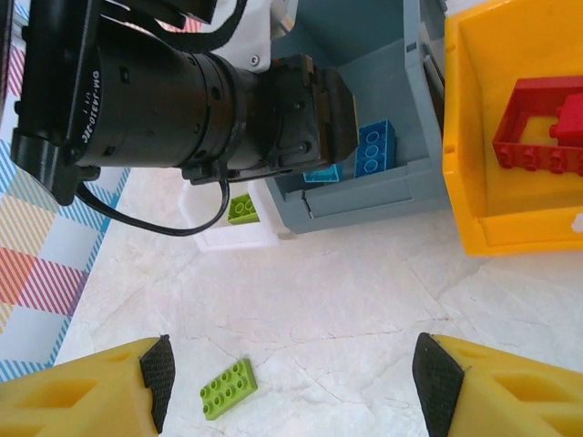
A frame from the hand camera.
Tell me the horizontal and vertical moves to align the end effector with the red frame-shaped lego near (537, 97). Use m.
0.184 metres to the right, then 0.038 metres up

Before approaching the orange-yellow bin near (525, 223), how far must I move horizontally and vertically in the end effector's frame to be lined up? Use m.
0.144 metres to the right, then 0.026 metres down

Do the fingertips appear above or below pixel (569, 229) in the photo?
below

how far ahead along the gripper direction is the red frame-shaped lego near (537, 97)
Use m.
0.209 metres

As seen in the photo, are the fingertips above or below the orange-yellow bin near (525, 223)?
below

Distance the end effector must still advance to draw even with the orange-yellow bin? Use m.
0.128 metres

